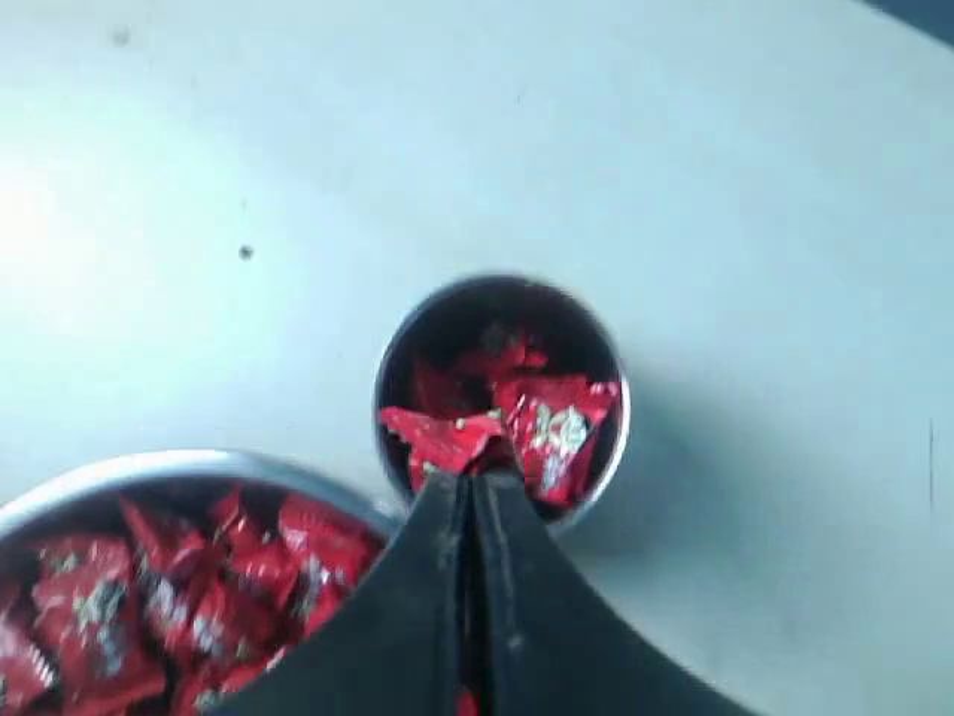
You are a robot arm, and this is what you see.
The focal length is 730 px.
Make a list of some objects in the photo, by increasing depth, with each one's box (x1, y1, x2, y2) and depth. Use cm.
1. round metal cup: [374, 274, 631, 534]; 19.9 cm
2. large metal bowl: [0, 450, 399, 568]; 23.3 cm

